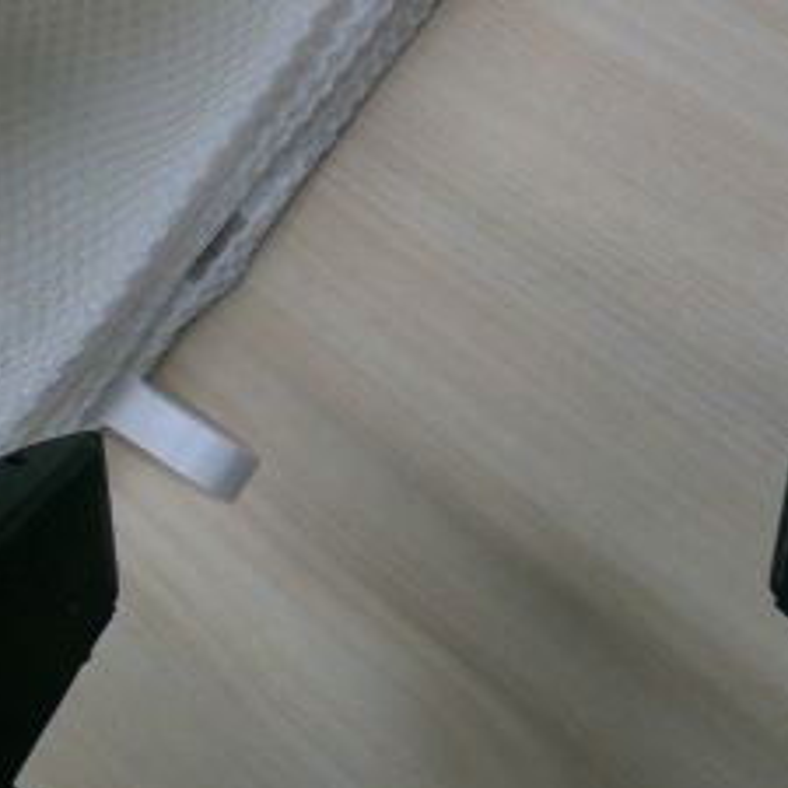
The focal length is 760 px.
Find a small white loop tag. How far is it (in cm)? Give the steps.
Location: (180, 450)
Opposite edges: (107, 393), (247, 481)
Size in pixels = √((247 - 107)² + (481 - 393)²) = 165 px
Actual size ≈ 3.4 cm
Distance = focal length × actual size / size in pixels = 760 × 3.4 / 165 = 15.7 cm
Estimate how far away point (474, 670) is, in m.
0.138
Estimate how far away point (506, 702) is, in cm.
13.7
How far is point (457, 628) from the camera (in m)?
0.140
